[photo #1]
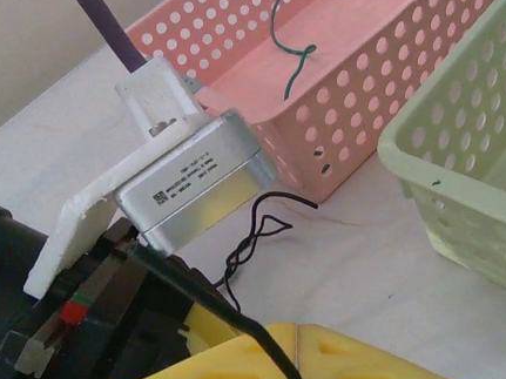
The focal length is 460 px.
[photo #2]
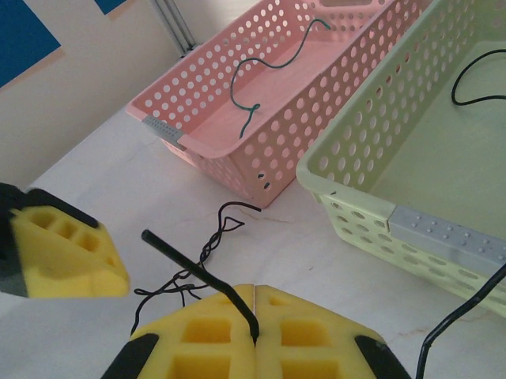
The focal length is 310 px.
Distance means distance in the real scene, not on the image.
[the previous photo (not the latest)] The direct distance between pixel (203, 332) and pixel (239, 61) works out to 29.9 cm.
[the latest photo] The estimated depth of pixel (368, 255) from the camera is 22.0 cm.
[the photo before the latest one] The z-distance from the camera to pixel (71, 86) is 56.4 cm.
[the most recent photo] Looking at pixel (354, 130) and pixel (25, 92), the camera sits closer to pixel (354, 130).
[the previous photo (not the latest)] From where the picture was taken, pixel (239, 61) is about 42.1 cm away.
